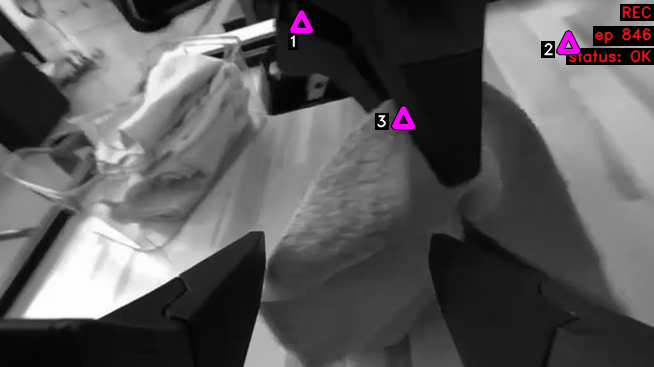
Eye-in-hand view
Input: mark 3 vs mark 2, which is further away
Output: mark 2
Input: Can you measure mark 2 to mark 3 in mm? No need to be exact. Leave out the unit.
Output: 417
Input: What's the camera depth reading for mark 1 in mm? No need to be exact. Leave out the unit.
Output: 121
